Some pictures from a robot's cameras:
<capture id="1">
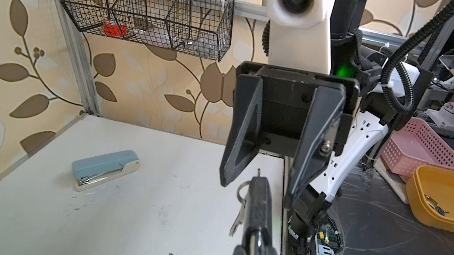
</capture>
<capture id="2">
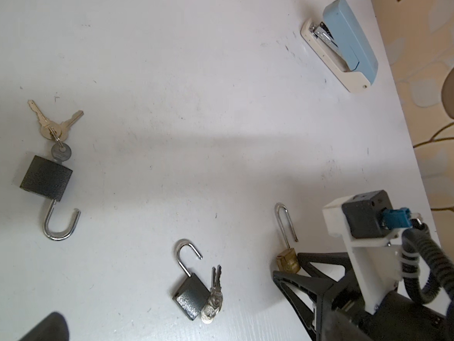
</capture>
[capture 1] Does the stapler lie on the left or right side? left
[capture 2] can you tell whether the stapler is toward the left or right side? right
